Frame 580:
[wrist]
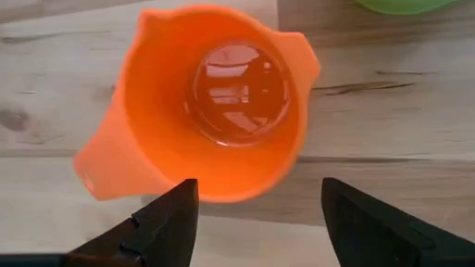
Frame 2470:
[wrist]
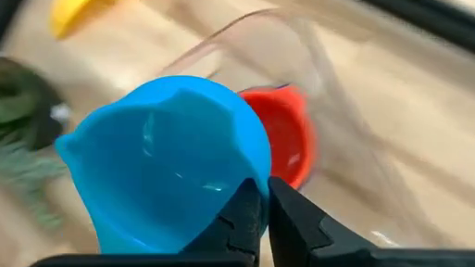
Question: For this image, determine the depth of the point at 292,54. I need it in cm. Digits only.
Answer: 27.2

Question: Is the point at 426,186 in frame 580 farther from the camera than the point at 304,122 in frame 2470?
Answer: no

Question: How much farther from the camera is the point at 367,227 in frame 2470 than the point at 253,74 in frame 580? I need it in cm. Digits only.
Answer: 9.1

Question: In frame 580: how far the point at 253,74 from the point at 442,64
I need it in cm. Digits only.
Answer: 8.6

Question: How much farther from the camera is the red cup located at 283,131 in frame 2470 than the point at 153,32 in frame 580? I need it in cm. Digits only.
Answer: 8.8

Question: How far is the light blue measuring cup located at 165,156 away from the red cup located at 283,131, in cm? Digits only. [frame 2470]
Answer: 10.3

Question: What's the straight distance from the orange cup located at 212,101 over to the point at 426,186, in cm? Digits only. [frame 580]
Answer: 11.9

